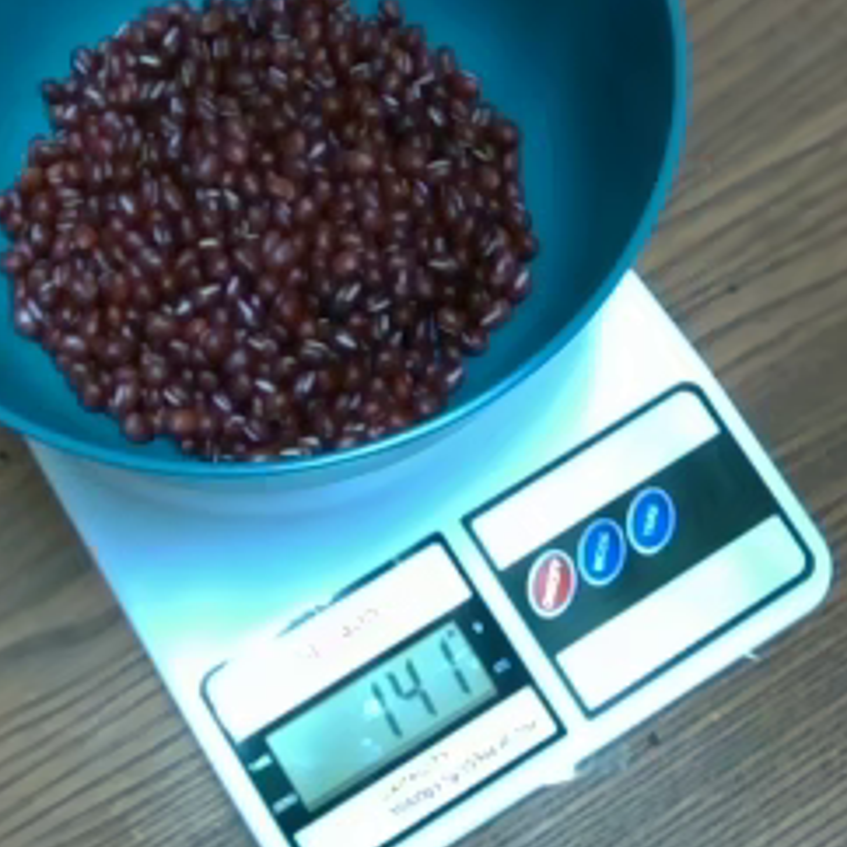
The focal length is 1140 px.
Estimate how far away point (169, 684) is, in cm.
26.5
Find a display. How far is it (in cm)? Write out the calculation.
Pixel: (428, 684)
Endpoints: (284, 774), (475, 657)
Span in pixels = √((475 - 284)² + (774 - 657)²) = 224 px
Real span ≈ 5.2 cm
Distance = focal length × real span / span in pixels = 1140 × 5.2 / 224 = 26.5 cm
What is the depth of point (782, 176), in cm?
31.7
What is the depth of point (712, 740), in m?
0.276
